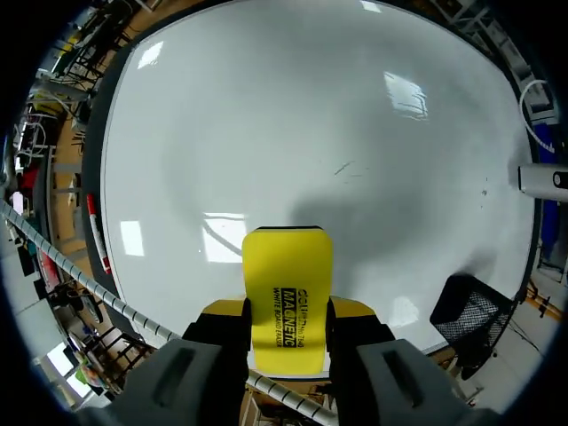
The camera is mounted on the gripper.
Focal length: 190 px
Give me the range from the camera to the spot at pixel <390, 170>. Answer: Estimated at 154 millimeters.
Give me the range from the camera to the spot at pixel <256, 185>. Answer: Estimated at 165 millimeters.
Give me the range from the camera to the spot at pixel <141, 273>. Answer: Estimated at 188 millimeters.
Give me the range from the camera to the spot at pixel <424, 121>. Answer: Estimated at 143 millimeters.
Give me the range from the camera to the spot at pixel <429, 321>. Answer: Estimated at 168 millimeters.
